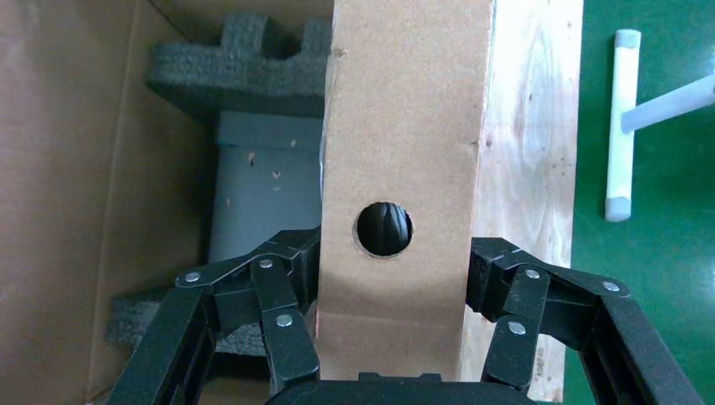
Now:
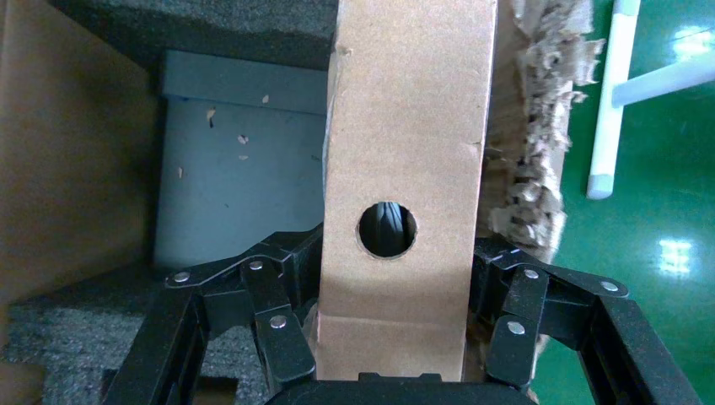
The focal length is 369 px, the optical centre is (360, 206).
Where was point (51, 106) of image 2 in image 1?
[143, 156]
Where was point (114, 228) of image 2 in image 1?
[178, 246]
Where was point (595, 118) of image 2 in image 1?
[607, 144]
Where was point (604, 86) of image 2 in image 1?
[613, 114]
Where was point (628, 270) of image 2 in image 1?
[656, 293]
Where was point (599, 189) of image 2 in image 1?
[616, 211]
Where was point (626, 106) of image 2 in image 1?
[636, 131]
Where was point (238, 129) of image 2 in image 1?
[272, 167]
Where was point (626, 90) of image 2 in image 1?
[633, 117]
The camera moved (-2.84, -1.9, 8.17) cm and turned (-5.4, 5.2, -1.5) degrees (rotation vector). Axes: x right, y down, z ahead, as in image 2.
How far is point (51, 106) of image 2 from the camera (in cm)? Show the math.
In image 1: (143, 156)
Lens distortion: small
With the camera's turn undone = (143, 156) rotated by (5.4, -5.2, 1.5) degrees = (92, 109)
Disparity in x = 92 - 51 = 41 px
Pixels from centre = 92 - 360 = -268 px
Depth = (focal length * move right - pixels from centre * move ahead) / disparity = (369 * (-2.84) - (-268) * 8.17) / 41 = (-1047.96 - (-2189.56)) / 41 = 1141.6 / 41 = 27.8 cm
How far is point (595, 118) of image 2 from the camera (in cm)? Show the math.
In image 1: (607, 144)
Lens distortion: small
With the camera's turn undone = (607, 144) rotated by (5.4, -5.2, 1.5) degrees = (567, 118)
Disparity in x = 567 - 595 = -28 px
Pixels from centre = 567 - 360 = 207 px
Depth = (focal length * move right - pixels from centre * move ahead) / disparity = (369 * (-2.84) - 207 * 8.17) / (-28) = (-1047.96 - 1691.19) / (-28) = -2739.15 / (-28) = 97.8 cm
